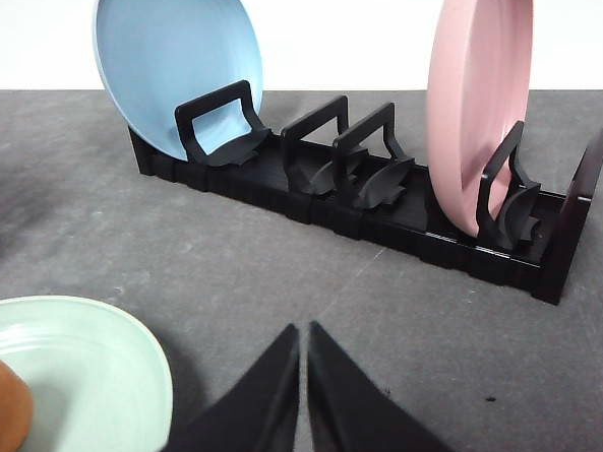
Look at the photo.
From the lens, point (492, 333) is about 280 mm away.
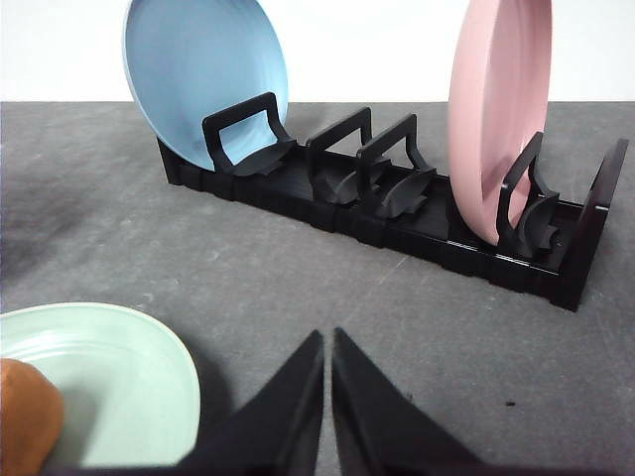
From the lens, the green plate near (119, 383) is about 258 mm away.
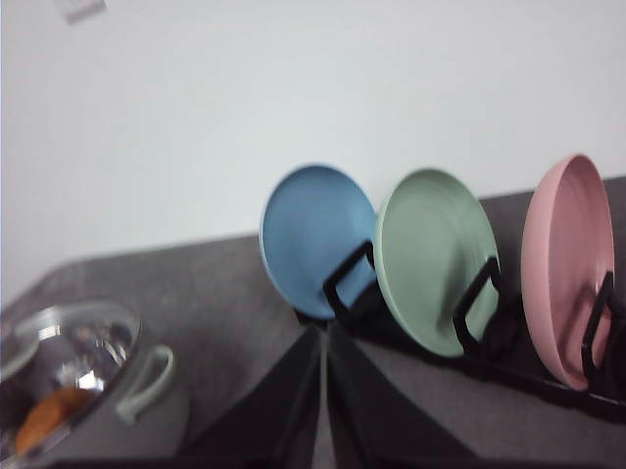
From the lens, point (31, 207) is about 1027 mm away.
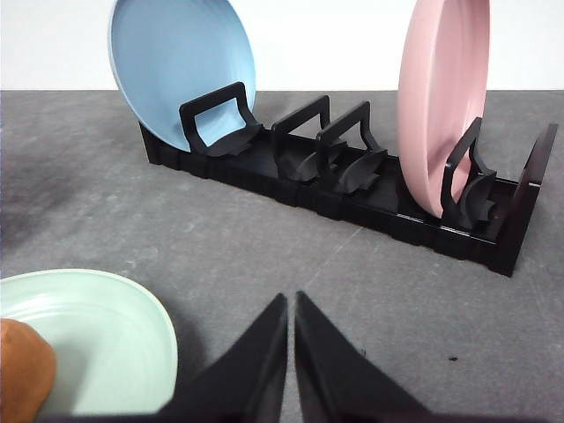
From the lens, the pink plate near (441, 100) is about 365 mm away.
